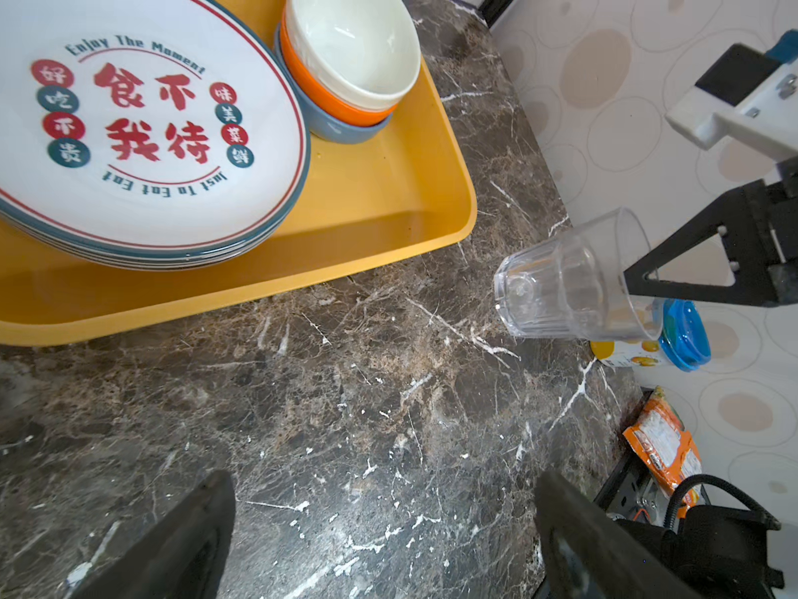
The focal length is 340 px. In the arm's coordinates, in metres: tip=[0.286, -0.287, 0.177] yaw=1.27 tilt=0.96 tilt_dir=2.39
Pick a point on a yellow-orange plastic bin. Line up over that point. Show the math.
Yellow-orange plastic bin: pixel (387, 202)
Where the gripper would land: (250, 460)
Error right in the picture ≈ 0.105 m
Error up in the picture ≈ 0.227 m
Picture right, in the arm's axes = (cos(yaw), sin(yaw)) = (cos(1.27), sin(1.27)) = (0.296, 0.955)
Picture up, in the arm's axes = (-sin(yaw), cos(yaw)) = (-0.955, 0.296)
Move = error right · picture right + error up · picture up = 0.105 · (0.296, 0.955) + 0.227 · (-0.955, 0.296) = (-0.186, 0.167) m
New position = tip + move = (0.286, -0.287) + (-0.186, 0.167) = (0.100, -0.120) m
Length of the move = √((-0.186)² + 0.167²) = 0.250 m
Already lined up (within 0.02 m)? 0.250 ≥ 0.02, so no
